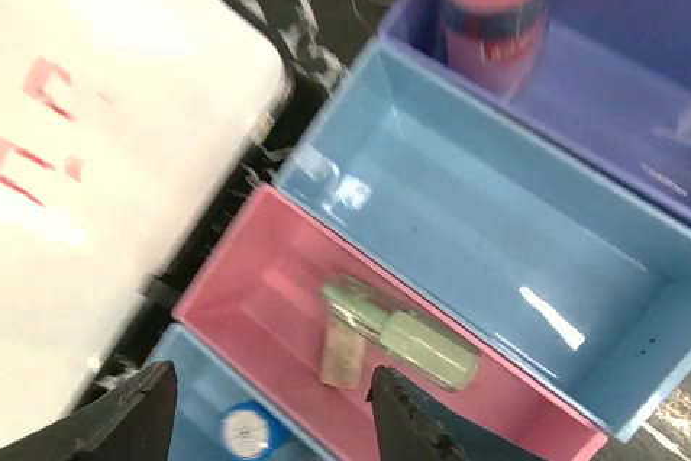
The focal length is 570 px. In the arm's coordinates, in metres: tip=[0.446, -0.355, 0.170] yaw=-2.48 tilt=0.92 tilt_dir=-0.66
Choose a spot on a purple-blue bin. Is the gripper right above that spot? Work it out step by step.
Purple-blue bin: at (633, 84)
Where the gripper would land: (363, 347)
Offset right in the picture ≈ 0.125 m
Offset up in the picture ≈ 0.126 m
Picture right, in the arm's axes = (cos(yaw), sin(yaw)) = (cos(-2.48), sin(-2.48)) = (-0.789, -0.614)
Picture up, in the arm's axes = (-sin(yaw), cos(yaw)) = (0.614, -0.789)
Move = offset right × picture right + offset up × picture up = 0.125 × (-0.789, -0.614) + 0.126 × (0.614, -0.789) = (-0.021, -0.176) m
Goal = tip + move = (0.446, -0.355) + (-0.021, -0.176) = (0.425, -0.531) m
Distance to move = √((-0.021)² + (-0.176)²) = 0.177 m
Lined up (within 0.02 m)? 0.177 ≥ 0.02, so no
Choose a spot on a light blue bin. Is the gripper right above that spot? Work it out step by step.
Light blue bin: at (601, 295)
Where the gripper would land: (363, 347)
Offset right in the picture ≈ 0.112 m
Offset up in the picture ≈ 0.027 m
Picture right, in the arm's axes = (cos(yaw), sin(yaw)) = (cos(-2.48), sin(-2.48)) = (-0.789, -0.614)
Picture up, in the arm's axes = (-sin(yaw), cos(yaw)) = (0.614, -0.789)
Move = offset right × picture right + offset up × picture up = 0.112 × (-0.789, -0.614) + 0.027 × (0.614, -0.789) = (-0.072, -0.090) m
Goal = tip + move = (0.446, -0.355) + (-0.072, -0.090) = (0.374, -0.445) m
Distance to move = √((-0.072)² + (-0.090)²) = 0.115 m
Lined up (within 0.02 m)? 0.115 ≥ 0.02, so no
